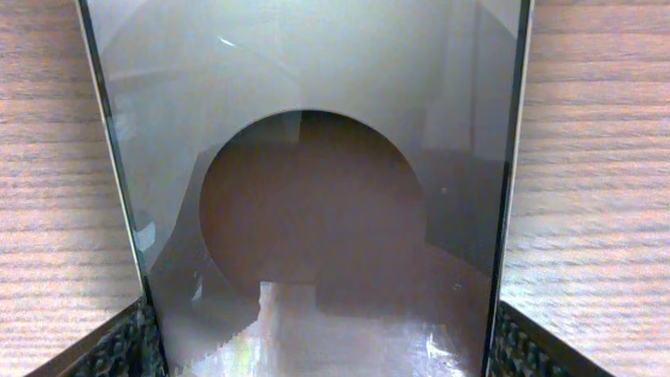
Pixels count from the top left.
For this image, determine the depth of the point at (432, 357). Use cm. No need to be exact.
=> 10 centimetres.
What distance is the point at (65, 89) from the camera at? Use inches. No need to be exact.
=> 3 inches.
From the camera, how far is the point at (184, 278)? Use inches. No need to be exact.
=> 4 inches.
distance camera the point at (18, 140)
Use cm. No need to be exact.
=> 8 centimetres.
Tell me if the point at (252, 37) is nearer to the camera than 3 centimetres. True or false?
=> False.
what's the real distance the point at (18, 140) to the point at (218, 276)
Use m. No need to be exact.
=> 0.05 metres.
